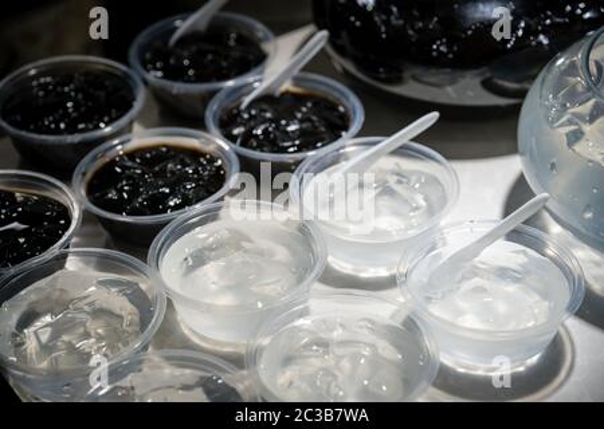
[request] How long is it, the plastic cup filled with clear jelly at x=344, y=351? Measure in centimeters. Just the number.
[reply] 11.2
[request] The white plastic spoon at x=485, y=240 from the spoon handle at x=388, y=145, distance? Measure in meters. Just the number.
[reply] 0.107
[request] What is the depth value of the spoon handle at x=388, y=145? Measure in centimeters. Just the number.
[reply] 87.0
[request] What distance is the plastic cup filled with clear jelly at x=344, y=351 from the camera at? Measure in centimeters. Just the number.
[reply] 77.6
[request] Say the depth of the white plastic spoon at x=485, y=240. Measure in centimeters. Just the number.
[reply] 80.1
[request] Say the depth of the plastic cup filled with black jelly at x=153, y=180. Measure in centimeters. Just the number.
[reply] 88.0
